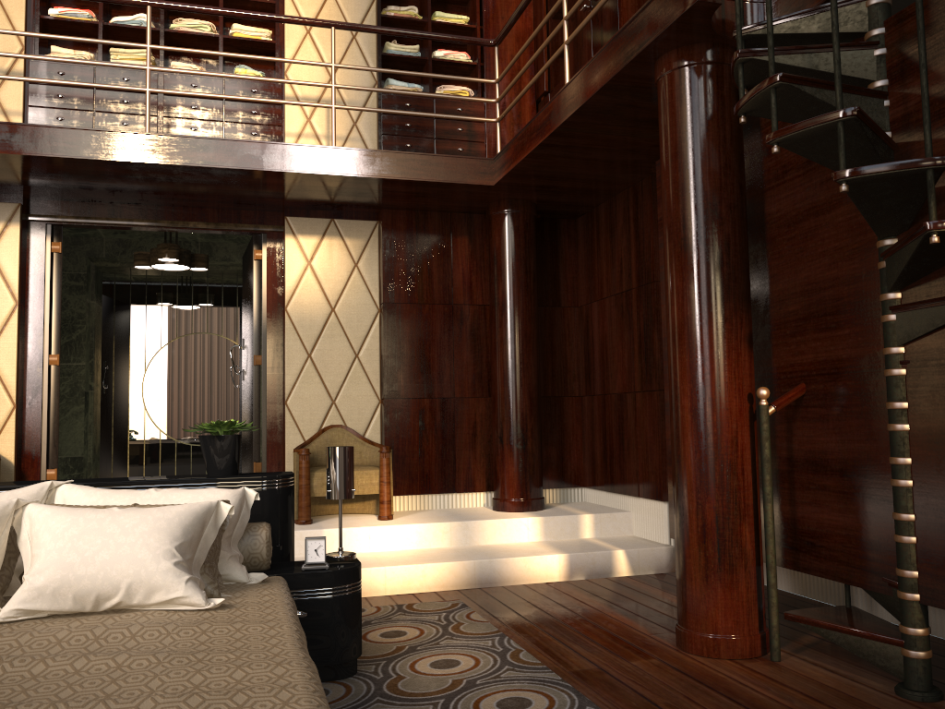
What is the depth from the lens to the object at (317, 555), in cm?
269.2
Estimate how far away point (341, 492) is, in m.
2.796
